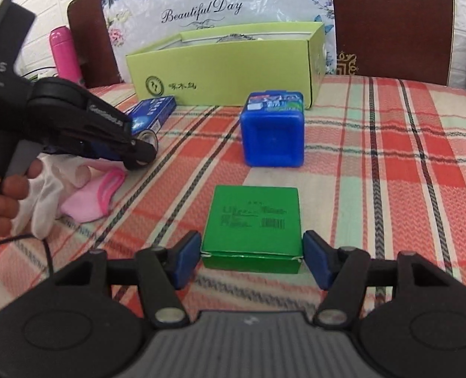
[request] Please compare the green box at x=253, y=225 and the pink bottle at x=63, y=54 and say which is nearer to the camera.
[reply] green box
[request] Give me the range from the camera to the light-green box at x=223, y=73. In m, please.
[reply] 0.329
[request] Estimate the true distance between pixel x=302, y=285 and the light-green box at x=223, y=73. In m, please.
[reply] 0.273
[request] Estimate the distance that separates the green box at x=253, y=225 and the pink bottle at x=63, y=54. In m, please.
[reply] 0.685
